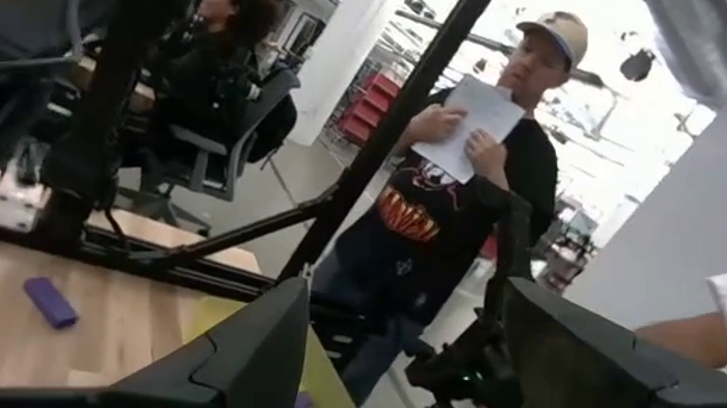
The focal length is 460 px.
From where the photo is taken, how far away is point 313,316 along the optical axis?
34.23 inches

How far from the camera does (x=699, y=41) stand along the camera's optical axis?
296.9 cm

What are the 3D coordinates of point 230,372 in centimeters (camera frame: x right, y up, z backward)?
(-1.8, -2.3, -6.2)

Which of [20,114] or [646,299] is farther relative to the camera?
[646,299]

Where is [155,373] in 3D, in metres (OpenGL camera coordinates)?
(-0.028, -0.023, -0.061)

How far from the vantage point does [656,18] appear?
2.88m

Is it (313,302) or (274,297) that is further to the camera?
(313,302)

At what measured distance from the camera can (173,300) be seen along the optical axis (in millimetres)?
682

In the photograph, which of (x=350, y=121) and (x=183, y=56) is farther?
(x=350, y=121)

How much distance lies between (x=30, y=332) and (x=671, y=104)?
14.042 feet

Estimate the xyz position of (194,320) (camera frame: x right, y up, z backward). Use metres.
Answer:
(-0.232, -0.160, -0.621)

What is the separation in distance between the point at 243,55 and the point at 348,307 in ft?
3.92

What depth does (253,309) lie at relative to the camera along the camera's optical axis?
0.275 ft

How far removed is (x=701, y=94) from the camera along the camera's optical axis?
133.97 inches

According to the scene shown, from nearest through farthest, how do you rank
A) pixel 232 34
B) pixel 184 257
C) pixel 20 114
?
pixel 20 114 < pixel 184 257 < pixel 232 34

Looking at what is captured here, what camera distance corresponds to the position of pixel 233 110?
5.981 feet

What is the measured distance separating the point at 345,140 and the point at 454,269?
14.380 ft

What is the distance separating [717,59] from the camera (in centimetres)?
305.7

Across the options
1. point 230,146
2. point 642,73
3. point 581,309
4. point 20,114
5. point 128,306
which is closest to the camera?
point 581,309

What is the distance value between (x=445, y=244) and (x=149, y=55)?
2.165ft

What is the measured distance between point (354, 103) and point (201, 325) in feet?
15.55

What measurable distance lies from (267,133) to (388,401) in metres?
1.44

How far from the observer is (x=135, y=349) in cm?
56.0
